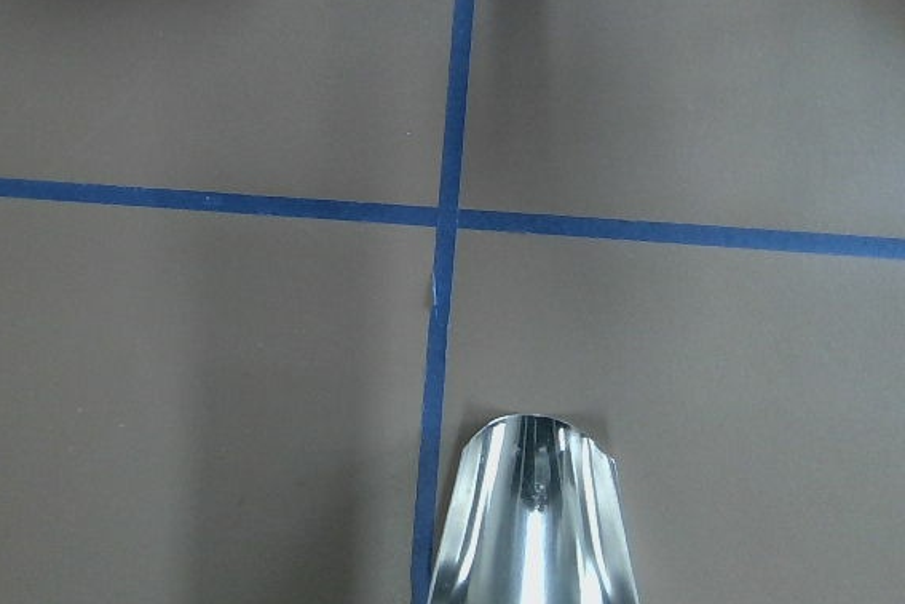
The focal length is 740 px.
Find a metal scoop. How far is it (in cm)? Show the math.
Position in the image: (533, 547)
Opposite edges: (446, 523), (621, 523)
Size in the image = 621 - 446 = 175 px
Physical size ≈ 8.0 cm
Distance from the camera = focal length * physical size / size in the image = 740 * 8.0 / 175 = 33.8 cm
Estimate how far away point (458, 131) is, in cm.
37.0
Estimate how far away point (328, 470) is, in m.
0.37
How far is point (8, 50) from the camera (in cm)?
38.9
